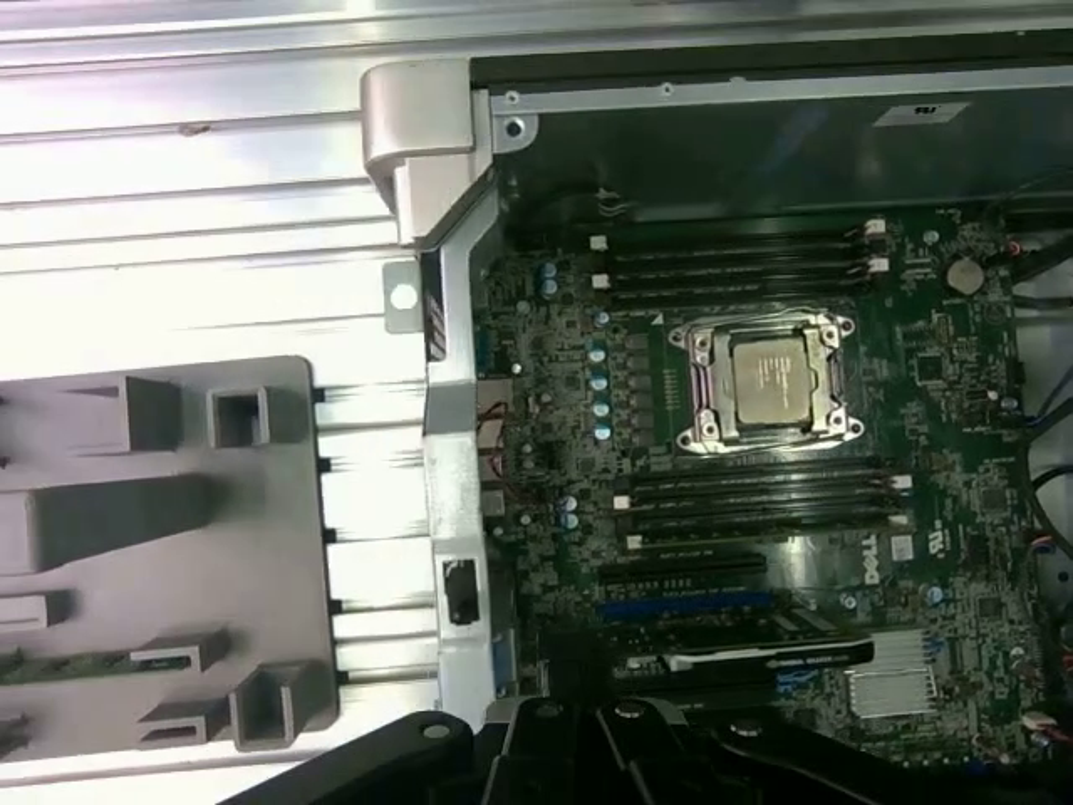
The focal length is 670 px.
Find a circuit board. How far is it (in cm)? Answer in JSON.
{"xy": [907, 552], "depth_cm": 35.8}
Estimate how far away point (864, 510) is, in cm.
35.4
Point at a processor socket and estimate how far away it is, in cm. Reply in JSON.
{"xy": [765, 369], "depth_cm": 35.3}
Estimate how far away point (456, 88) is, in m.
0.209
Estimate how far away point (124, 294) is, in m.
0.374
